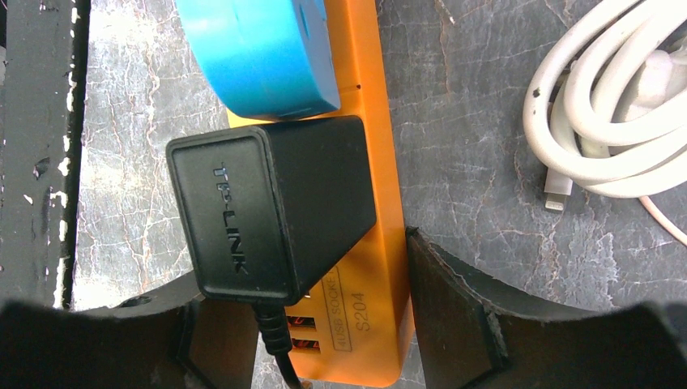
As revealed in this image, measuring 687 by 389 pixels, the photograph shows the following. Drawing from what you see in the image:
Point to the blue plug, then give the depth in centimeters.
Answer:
(259, 53), 5.3 centimeters

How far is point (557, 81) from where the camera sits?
0.112 meters

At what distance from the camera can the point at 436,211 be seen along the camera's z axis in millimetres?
150

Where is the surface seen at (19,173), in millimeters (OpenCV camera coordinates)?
(-170, -12, 183)

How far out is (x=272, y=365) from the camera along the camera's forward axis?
6.70 inches

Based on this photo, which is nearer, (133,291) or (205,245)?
(205,245)

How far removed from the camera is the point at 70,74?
0.567 feet

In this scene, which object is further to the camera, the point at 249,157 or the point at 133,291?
the point at 133,291

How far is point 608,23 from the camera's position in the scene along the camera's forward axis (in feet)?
0.359

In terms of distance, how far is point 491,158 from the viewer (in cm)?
14.5

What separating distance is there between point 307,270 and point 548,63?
0.101m

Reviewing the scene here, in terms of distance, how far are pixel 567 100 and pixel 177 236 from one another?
0.170 metres

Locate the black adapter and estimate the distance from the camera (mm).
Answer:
(267, 203), 64 mm

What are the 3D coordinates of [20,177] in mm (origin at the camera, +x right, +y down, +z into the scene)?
(-170, -9, 184)

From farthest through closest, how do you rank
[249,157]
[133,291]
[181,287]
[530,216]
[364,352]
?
[133,291] → [530,216] → [364,352] → [181,287] → [249,157]

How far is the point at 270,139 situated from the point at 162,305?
0.041 m

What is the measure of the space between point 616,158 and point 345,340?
0.331 feet

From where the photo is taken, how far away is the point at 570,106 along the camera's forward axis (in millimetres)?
104

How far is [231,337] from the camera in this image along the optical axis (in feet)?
0.301
